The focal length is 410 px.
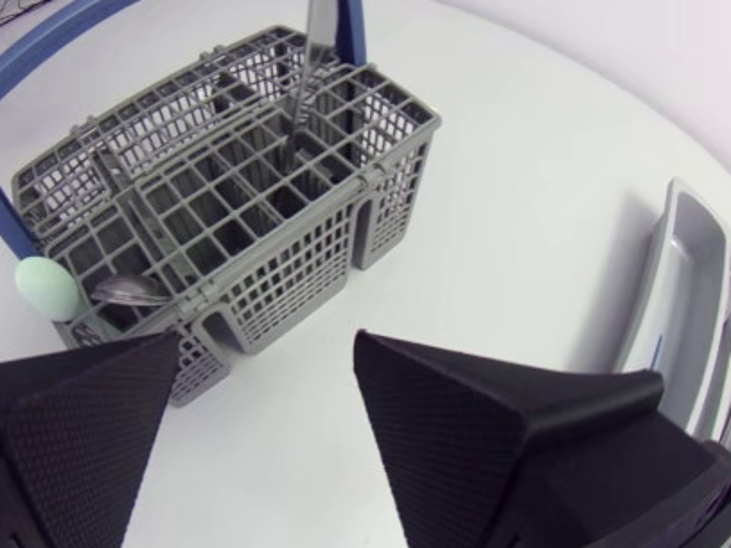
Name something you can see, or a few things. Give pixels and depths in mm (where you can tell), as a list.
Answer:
- basket [216,202]: 180 mm
- organizer [710,327]

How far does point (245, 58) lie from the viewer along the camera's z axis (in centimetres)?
22.8

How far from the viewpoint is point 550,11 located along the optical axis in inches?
17.74

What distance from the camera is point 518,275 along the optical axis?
12.14 inches

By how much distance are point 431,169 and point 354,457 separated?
0.791 ft

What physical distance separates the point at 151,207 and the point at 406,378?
14.0 cm

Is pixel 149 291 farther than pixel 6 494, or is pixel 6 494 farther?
pixel 149 291

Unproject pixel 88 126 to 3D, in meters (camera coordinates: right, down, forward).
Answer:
(-0.162, -0.087, 0.191)

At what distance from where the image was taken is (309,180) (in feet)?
0.632

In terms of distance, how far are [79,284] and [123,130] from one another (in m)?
0.109

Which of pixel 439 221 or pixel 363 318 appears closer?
pixel 363 318

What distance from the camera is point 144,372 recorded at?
0.084 m

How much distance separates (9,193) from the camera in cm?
30.4

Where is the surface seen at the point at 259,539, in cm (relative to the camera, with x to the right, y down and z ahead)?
(-5.4, 16.6, 20.8)

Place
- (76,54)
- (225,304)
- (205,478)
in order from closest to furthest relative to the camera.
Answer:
1. (225,304)
2. (205,478)
3. (76,54)

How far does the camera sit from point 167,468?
221mm

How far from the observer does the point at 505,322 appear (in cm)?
29.0

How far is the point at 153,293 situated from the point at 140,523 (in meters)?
0.176
